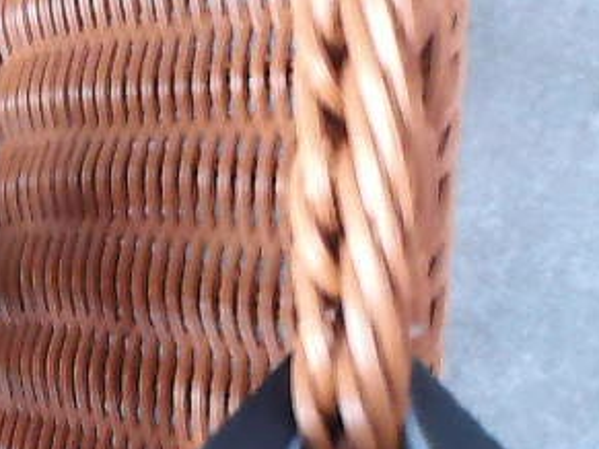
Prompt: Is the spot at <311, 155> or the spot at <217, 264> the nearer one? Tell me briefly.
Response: The spot at <311, 155>, it seems.

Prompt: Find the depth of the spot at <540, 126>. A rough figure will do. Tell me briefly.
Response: 10 in from the camera.

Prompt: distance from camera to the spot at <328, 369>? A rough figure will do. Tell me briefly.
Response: Roughly 4 in.

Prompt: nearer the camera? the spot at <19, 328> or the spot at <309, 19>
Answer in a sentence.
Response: Pretty sure it's the spot at <309, 19>.

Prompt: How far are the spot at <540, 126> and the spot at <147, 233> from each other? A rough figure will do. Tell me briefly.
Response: Roughly 5 in.

